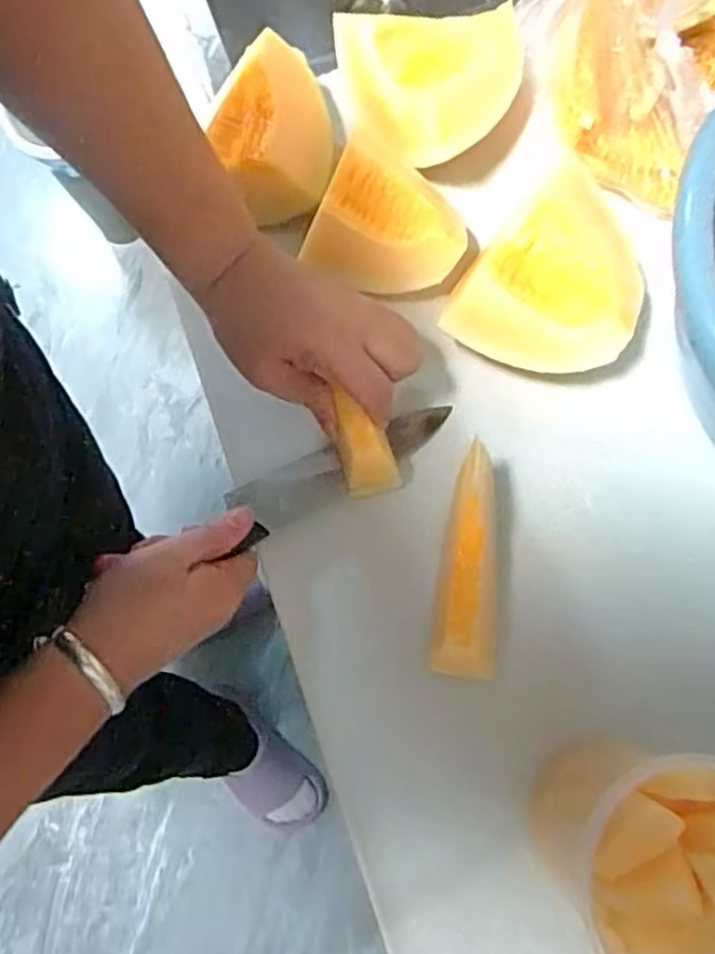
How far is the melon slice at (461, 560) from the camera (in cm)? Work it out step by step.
Endpoints: (481, 443), (455, 676)
True size: about 14.1 cm
Size in the image = sqrt((481 - 455)^2 + (676 - 443)^2) = 234 px
Focal length: about 680 px
Depth = focal length * true size / size in the image = 680 * 14.1 / 234 = 41.0 cm
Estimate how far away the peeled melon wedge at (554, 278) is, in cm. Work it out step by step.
Endpoints: (591, 178), (461, 345)
True size: about 13.9 cm
Size in the image = sqrt((591 - 461)^2 + (345 - 178)^2) = 212 px
Depth = focal length * true size / size in the image = 680 * 13.9 / 212 = 44.6 cm
